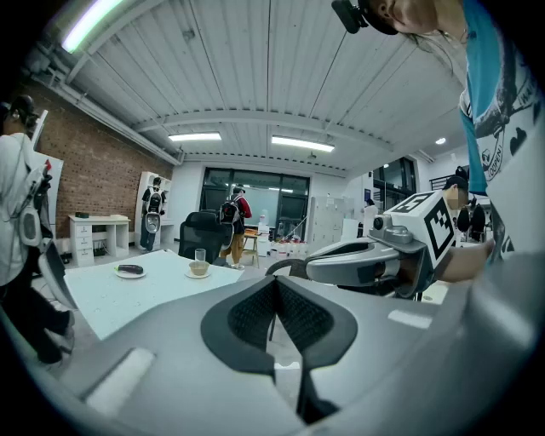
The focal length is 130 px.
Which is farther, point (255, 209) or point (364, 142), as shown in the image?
point (255, 209)

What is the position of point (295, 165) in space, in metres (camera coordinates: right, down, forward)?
(0.659, -1.486, 3.767)

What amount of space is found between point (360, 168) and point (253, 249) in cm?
373.1

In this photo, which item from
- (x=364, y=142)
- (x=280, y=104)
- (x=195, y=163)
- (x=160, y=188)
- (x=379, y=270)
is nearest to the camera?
(x=379, y=270)

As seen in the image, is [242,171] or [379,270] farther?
[242,171]

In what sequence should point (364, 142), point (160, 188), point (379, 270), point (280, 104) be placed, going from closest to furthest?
point (379, 270), point (280, 104), point (364, 142), point (160, 188)

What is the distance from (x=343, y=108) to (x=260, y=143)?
6.673 feet

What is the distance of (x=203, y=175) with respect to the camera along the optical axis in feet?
12.388

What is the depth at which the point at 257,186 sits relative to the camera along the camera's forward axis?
409.5 cm

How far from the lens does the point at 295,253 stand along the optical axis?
11.596ft

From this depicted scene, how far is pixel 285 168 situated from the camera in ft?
12.287

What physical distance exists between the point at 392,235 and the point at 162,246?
4.150m

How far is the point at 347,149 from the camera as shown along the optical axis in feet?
8.453

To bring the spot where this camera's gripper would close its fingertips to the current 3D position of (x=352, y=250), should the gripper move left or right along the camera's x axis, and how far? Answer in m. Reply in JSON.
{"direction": "right", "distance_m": 0.099}

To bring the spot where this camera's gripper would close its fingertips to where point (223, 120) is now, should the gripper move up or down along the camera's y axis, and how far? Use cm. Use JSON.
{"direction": "up", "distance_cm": 167.3}

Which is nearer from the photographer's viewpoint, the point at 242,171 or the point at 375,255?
the point at 375,255

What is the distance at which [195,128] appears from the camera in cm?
224.5

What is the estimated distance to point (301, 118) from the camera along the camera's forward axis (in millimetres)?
1869

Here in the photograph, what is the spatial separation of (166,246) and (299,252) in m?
3.690

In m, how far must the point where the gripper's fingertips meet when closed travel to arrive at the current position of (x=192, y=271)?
0.695

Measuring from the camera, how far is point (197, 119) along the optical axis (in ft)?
5.808

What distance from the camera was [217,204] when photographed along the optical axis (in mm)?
3996

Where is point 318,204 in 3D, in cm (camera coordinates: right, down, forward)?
(121.8, -25.3, 340.1)

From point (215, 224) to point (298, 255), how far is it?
2842mm

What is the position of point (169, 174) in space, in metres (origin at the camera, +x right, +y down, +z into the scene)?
(-3.394, -1.297, 3.398)

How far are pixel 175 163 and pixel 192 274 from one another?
4209 millimetres

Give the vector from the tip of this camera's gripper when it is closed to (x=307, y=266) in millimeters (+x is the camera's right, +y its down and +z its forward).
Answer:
(30, 7, 28)
